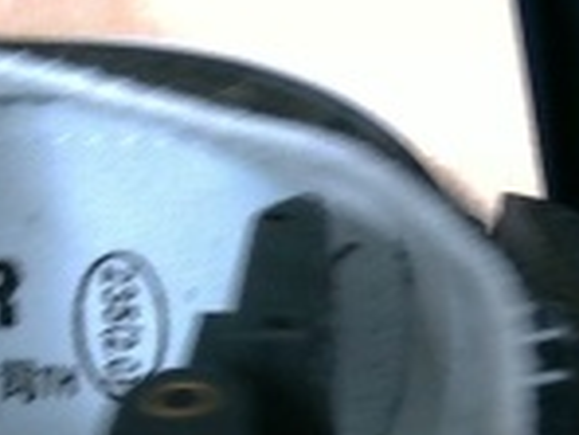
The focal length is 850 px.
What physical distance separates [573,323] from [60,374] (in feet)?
0.215

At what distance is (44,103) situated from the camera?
11.0 centimetres

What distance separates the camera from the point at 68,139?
110 mm

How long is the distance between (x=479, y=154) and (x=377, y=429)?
52 mm

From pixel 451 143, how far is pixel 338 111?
0.063ft

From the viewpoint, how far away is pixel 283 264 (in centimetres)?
9.3

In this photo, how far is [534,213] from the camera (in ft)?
0.347

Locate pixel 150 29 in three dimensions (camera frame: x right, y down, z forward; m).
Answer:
(-0.019, -0.026, 0.122)

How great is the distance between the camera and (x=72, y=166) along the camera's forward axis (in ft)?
0.363

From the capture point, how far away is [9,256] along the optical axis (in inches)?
4.33

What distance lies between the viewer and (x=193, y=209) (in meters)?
0.111

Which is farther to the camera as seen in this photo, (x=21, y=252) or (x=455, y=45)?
(x=455, y=45)

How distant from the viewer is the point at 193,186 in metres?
0.111

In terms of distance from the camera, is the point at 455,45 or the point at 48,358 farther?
the point at 455,45

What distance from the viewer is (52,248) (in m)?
0.111

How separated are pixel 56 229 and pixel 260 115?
30 mm

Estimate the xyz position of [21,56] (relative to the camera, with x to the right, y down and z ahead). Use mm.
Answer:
(-33, -20, 111)

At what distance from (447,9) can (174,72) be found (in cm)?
4.5

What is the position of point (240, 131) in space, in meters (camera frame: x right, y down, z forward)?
(-0.006, -0.011, 0.109)
